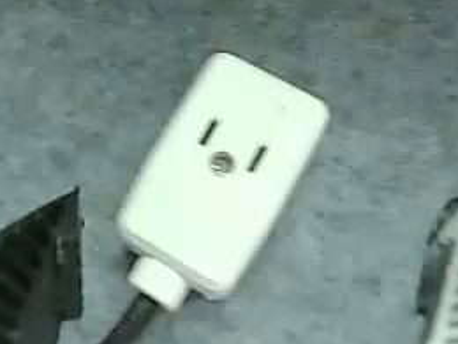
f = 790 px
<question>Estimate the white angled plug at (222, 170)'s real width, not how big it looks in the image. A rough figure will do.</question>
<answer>31 mm</answer>
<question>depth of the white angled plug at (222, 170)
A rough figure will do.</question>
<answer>174 mm</answer>
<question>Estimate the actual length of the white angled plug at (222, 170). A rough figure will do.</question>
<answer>56 mm</answer>
